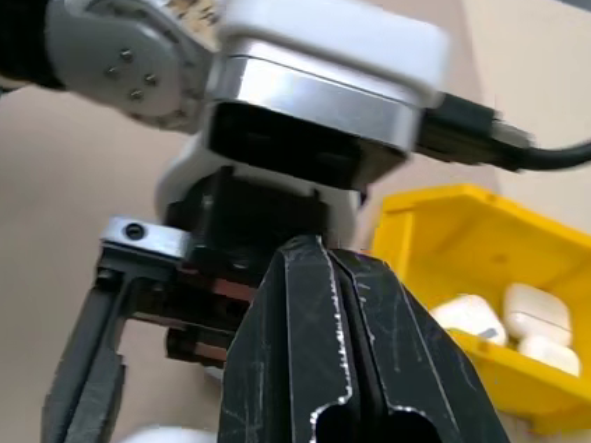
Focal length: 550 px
sensor-to-point at x=471, y=391 distance	0.063 m.
depth to the point at x=446, y=289	0.378 m.
depth at the point at x=119, y=67	0.205 m.
